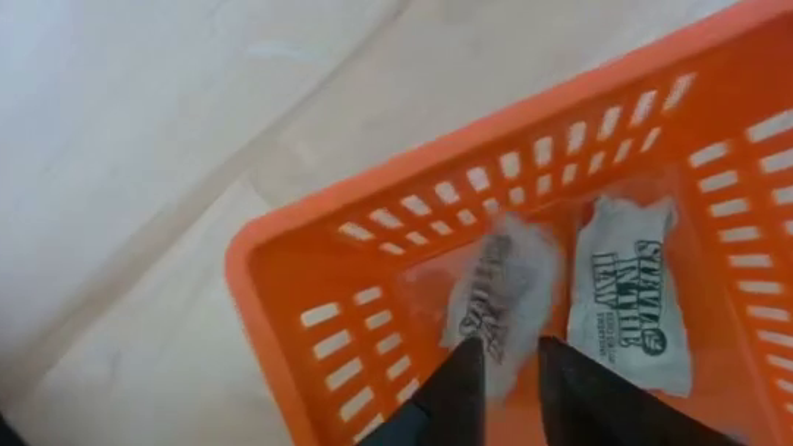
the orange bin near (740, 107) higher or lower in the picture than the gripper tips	higher
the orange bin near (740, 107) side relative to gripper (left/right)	right
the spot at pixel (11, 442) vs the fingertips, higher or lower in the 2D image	lower
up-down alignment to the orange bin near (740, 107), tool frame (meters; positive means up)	+0.053
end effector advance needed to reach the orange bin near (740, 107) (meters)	0.007
